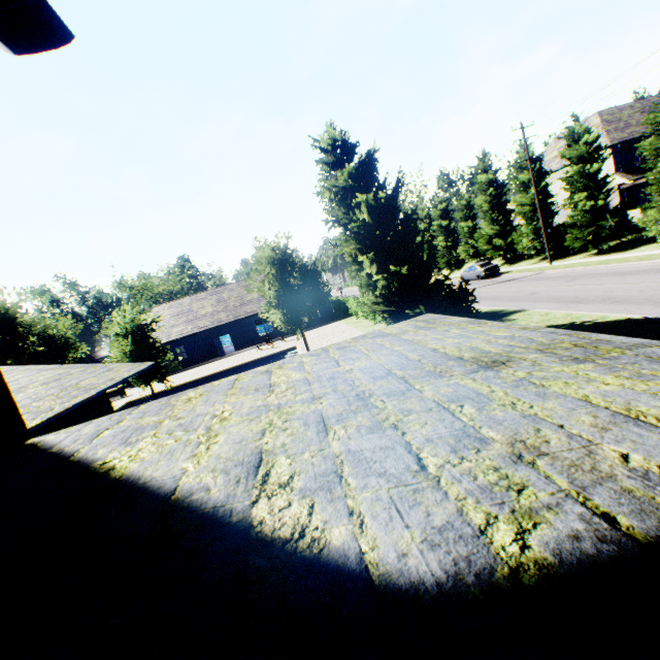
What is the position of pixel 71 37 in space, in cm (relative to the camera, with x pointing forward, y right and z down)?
(269, -210, -238)

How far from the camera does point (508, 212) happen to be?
3597 cm

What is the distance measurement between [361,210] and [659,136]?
21.9 metres

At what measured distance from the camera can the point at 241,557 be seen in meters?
1.03

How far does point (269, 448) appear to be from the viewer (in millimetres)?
1760

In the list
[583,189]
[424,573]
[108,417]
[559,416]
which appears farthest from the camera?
[583,189]

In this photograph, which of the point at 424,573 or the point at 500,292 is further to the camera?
the point at 500,292

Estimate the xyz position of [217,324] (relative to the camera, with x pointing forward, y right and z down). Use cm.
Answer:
(3688, -1262, -63)

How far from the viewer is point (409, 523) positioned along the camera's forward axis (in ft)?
3.61

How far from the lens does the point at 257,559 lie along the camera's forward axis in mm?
1017

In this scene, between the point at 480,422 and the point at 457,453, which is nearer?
the point at 457,453

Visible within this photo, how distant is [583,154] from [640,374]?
31.2 meters

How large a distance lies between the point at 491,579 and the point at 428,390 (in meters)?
1.59

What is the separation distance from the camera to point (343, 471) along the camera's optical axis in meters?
1.45

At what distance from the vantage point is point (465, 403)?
2082 millimetres

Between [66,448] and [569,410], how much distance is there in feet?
9.80

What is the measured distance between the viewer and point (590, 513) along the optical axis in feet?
3.48

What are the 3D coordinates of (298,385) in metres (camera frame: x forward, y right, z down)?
(2.94, -0.28, 0.49)

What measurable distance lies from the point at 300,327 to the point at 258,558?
18.4 m

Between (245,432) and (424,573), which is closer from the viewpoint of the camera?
(424,573)

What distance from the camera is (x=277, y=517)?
1201 mm

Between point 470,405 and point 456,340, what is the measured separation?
2300mm

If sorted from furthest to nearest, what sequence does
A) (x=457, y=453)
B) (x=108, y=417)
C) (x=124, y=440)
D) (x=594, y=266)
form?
1. (x=594, y=266)
2. (x=108, y=417)
3. (x=124, y=440)
4. (x=457, y=453)
